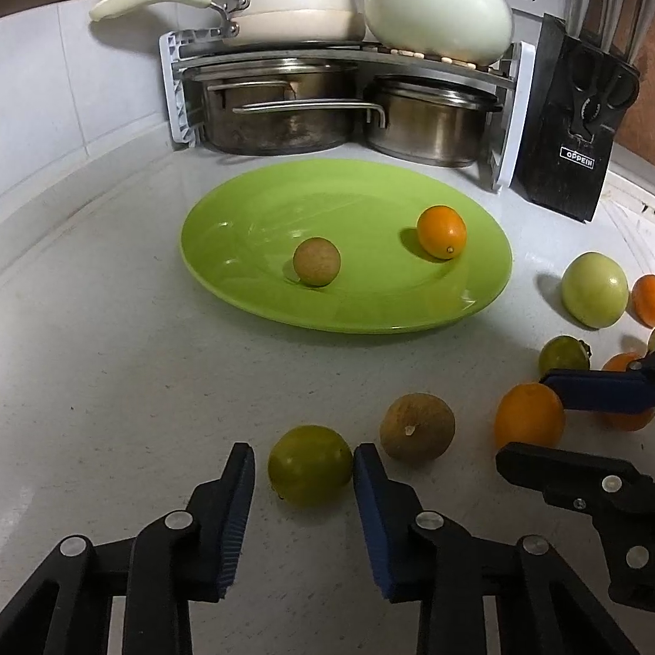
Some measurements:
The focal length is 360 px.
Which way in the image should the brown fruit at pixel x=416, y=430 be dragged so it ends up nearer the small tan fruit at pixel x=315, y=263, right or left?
left
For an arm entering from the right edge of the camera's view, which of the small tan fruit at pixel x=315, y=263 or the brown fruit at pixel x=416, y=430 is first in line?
the brown fruit
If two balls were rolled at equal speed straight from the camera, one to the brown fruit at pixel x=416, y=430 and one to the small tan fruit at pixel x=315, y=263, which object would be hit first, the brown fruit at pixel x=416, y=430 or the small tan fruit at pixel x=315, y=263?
the brown fruit
